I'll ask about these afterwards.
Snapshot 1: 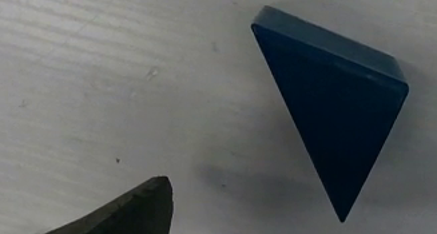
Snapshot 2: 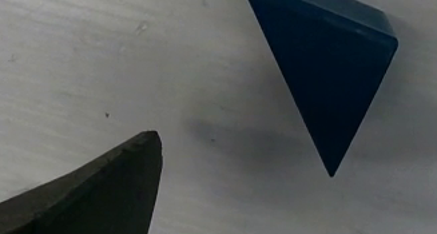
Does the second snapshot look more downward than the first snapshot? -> Yes
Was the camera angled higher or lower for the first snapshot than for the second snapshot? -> Higher
